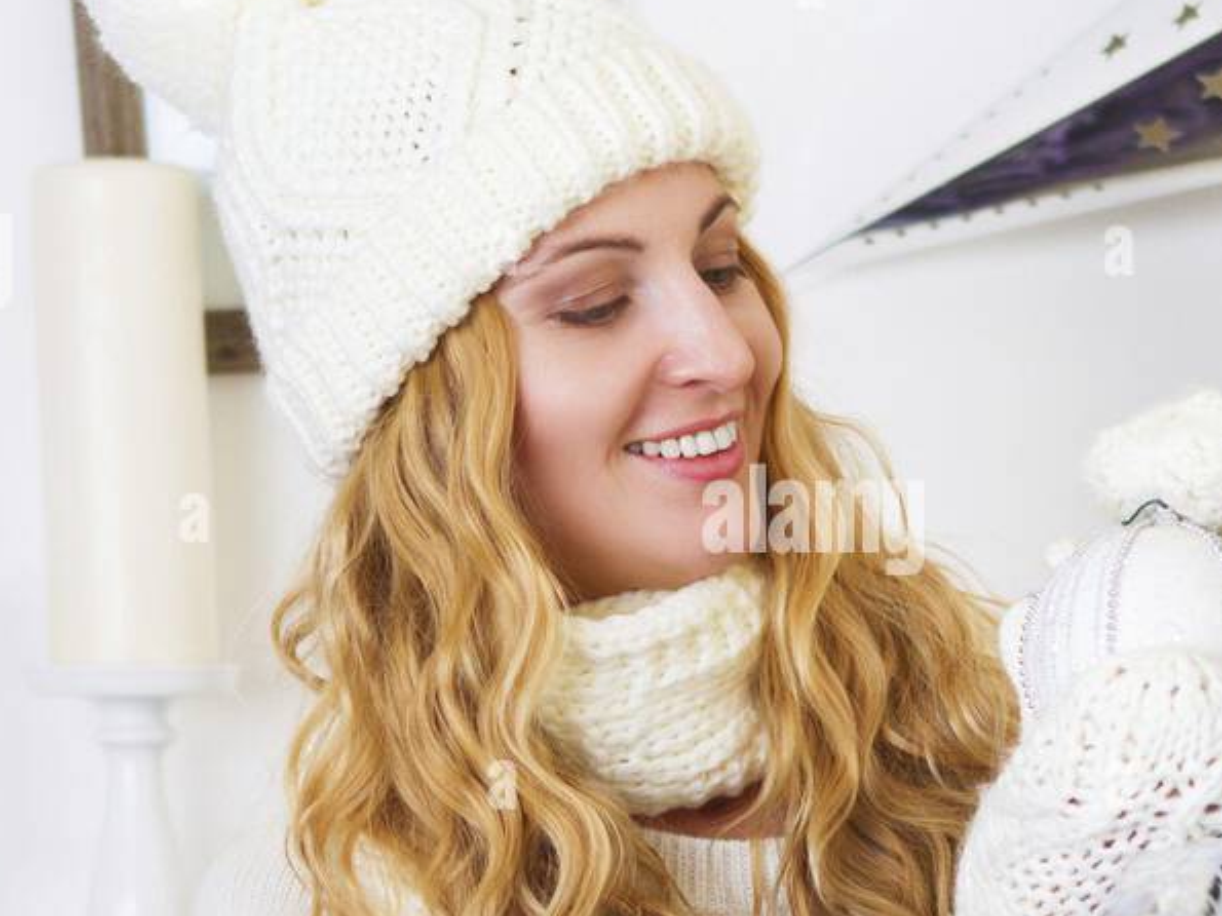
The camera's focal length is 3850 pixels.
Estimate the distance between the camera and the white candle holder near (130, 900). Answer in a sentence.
The white candle holder near (130, 900) lies at roughly 1.85 m from the camera.

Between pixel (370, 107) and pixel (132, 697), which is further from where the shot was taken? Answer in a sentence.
Depth comparison of pixel (132, 697) and pixel (370, 107): the farther is pixel (132, 697).

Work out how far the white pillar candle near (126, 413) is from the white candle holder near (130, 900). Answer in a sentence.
distance from the white pillar candle near (126, 413) to the white candle holder near (130, 900) is roughly 0.23 m

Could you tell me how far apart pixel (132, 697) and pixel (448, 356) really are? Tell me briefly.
The distance from pixel (132, 697) to pixel (448, 356) is 0.49 m.

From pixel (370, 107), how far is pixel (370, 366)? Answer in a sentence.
A straight line from pixel (370, 107) to pixel (370, 366) would be 0.09 m long.

